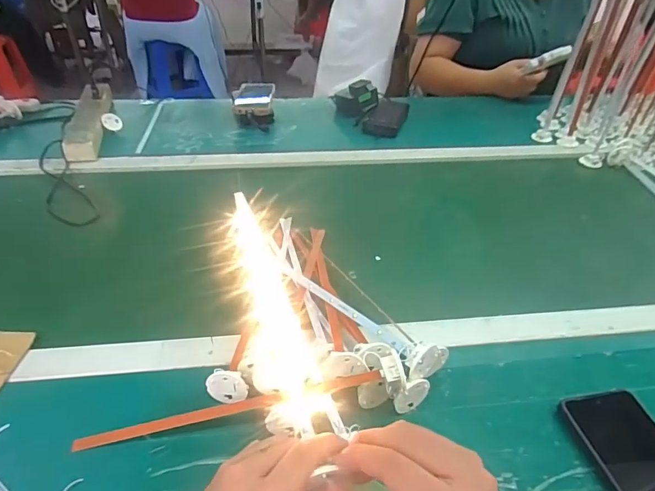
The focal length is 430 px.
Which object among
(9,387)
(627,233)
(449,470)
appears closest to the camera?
(449,470)

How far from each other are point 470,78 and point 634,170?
1.594ft

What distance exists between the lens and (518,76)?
1.087 metres

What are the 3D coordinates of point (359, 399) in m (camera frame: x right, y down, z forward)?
(0.028, 0.143, 0.386)

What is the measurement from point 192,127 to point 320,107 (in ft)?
1.037

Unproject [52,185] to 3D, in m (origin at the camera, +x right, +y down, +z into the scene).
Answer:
(-0.463, -0.099, 0.694)

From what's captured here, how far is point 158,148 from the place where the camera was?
813mm

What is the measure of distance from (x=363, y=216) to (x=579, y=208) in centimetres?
35.3

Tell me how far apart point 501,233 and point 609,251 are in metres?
0.148

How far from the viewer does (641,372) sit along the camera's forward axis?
45.8cm

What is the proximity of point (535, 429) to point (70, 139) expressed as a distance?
2.642 feet

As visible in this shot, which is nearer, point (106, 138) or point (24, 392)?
point (24, 392)

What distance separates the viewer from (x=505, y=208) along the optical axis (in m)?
0.721

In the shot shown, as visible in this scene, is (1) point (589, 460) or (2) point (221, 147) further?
(2) point (221, 147)

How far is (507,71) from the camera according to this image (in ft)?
3.630

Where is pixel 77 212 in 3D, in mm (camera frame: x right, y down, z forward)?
(-389, -50, 641)

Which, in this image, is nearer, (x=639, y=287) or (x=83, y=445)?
(x=83, y=445)

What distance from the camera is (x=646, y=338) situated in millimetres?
505

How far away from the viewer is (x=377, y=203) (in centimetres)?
71.0

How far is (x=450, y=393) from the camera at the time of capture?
0.421 m

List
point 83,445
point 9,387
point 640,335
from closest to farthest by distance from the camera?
1. point 83,445
2. point 9,387
3. point 640,335

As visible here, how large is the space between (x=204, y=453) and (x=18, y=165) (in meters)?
0.672

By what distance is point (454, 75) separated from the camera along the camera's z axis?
1175mm
